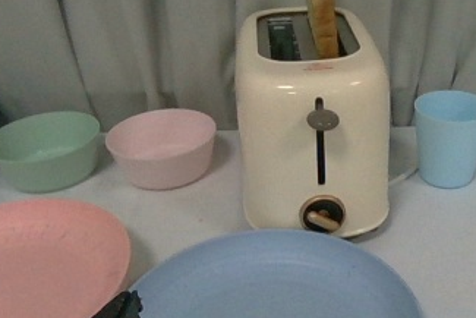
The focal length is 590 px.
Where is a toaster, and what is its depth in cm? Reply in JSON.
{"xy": [314, 116], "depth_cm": 44.6}
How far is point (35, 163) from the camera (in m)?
0.590
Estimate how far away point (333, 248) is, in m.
0.488
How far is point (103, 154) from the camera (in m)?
0.685
